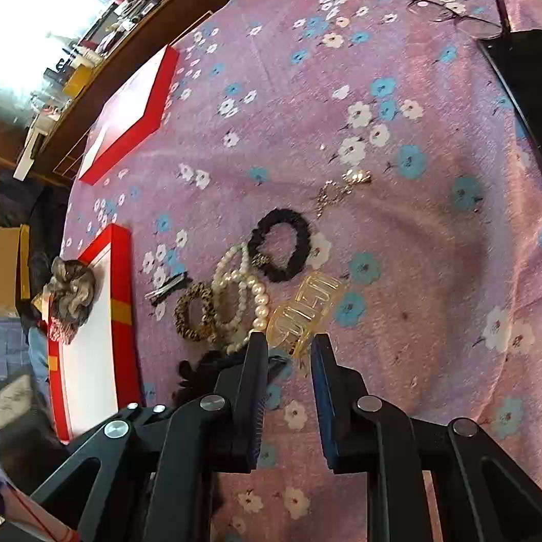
**Toward the black scrunchie in the image: is the purple floral cloth @ (511,306) moved up or down?
A) down
B) up**
B

**If a person carried the purple floral cloth @ (511,306) to the black scrunchie, would they be moving it farther from the camera or closer to the camera?
A) farther
B) closer**
A

**Relative to the black scrunchie, tell me if the purple floral cloth @ (511,306) is right or left in the image.
A) right
B) left**
A

**if the fingers only open to 0.026 meters, is the black scrunchie narrow enough for them?
A) No
B) Yes**
A

